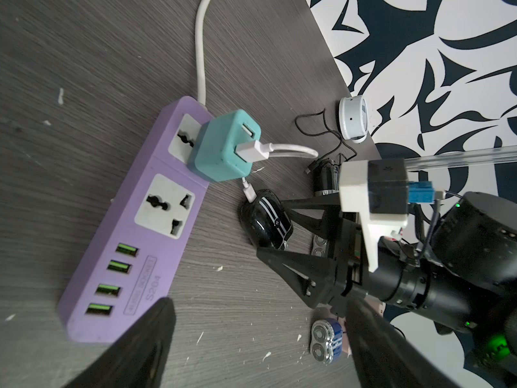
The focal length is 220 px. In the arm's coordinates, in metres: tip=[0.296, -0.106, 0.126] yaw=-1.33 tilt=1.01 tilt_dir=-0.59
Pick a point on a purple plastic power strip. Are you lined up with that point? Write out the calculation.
Purple plastic power strip: pixel (143, 285)
Where the gripper would land if lowered straight down: (256, 309)
Error right in the picture ≈ -0.015 m
Error up in the picture ≈ -0.001 m
Picture right, in the arm's axes = (cos(yaw), sin(yaw)) = (cos(-1.33), sin(-1.33)) = (0.238, -0.971)
Picture up, in the arm's axes = (-sin(yaw), cos(yaw)) = (0.971, 0.238)
Move = error right · picture right + error up · picture up = -0.015 · (0.238, -0.971) + (-0.001) · (0.971, 0.238) = (-0.005, 0.014) m
Target = tip + move = (0.296, -0.106) + (-0.005, 0.014) = (0.291, -0.092) m
Length of the move = √((-0.005)² + 0.014²) = 0.015 m
Lined up (within 0.02 m)? 0.015 < 0.02, so yes
